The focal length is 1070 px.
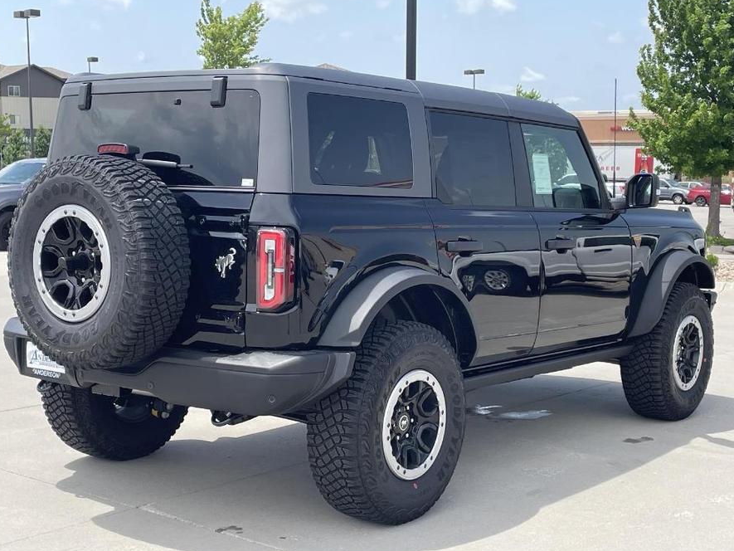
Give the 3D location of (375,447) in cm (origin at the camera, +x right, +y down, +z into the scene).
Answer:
(3, 72, 450)

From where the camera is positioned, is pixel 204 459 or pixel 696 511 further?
pixel 204 459

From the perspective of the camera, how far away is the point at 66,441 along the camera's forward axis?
5564 millimetres

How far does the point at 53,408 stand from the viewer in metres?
5.48

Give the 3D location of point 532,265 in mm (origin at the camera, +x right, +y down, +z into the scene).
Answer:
(865, -54, 5618)

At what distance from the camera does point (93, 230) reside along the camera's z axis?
4311 millimetres

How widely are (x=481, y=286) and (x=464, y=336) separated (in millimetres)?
260

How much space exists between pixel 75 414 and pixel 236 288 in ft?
5.06

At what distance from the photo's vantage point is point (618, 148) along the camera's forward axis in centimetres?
5878

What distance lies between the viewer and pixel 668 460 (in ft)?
19.3

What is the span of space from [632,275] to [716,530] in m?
2.12

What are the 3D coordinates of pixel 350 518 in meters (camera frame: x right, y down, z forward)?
(-0.07, 1.09, 4.81)

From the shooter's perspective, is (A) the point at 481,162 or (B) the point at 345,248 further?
(A) the point at 481,162

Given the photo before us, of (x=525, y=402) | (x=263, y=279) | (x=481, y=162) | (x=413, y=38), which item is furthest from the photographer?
(x=413, y=38)

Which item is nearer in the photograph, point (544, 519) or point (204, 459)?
point (544, 519)

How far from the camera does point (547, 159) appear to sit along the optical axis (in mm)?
6136

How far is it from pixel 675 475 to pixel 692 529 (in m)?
0.90

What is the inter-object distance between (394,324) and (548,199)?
5.39 feet

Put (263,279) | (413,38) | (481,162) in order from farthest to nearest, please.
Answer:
(413,38), (481,162), (263,279)

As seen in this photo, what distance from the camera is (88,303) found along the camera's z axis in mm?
4365

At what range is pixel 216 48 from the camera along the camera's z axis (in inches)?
1621

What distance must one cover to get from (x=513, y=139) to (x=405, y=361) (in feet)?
5.87

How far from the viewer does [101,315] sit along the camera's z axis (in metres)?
4.28
